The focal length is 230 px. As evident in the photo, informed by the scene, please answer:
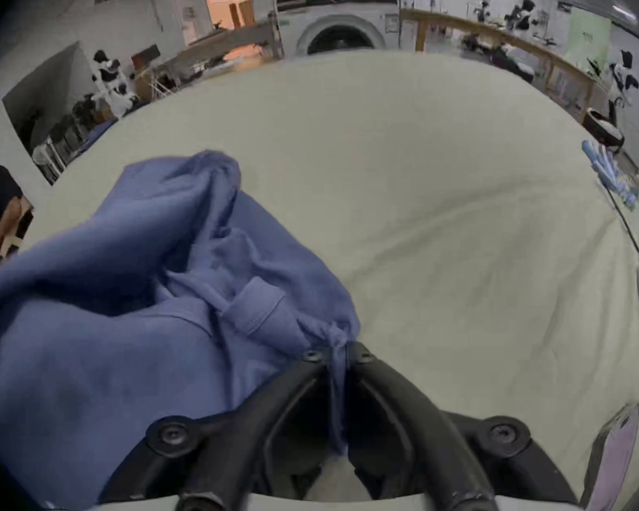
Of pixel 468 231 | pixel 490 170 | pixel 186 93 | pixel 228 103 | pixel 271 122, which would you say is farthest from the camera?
pixel 186 93

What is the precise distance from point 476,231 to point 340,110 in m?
0.223

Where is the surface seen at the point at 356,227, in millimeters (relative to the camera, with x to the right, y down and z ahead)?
(26, -20, 157)

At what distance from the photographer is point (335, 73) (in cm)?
36.7

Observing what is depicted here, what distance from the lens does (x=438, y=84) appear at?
0.304 metres

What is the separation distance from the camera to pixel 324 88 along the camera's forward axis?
1.033 feet

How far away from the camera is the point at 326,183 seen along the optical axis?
0.183m

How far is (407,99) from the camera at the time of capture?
0.860 feet

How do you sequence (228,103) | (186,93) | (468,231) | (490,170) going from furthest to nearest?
(186,93), (228,103), (490,170), (468,231)

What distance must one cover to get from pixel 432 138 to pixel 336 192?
0.435 feet

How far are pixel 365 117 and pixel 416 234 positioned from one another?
178mm

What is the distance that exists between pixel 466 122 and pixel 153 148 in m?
0.495

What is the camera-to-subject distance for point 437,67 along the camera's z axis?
38.2 centimetres

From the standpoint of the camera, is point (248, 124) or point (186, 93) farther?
point (186, 93)

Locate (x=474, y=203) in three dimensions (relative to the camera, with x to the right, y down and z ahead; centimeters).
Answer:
(12.9, -4.3, 15.6)

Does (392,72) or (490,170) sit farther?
(392,72)

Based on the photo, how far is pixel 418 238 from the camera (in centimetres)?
14.9

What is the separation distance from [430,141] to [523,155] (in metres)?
0.128

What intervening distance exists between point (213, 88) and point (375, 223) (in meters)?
0.651

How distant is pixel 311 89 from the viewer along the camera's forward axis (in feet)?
1.047

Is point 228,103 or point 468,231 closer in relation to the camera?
point 468,231

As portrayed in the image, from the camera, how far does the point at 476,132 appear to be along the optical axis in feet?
0.671

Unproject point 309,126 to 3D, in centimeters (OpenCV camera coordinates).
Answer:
(-1.4, -15.3, 24.1)
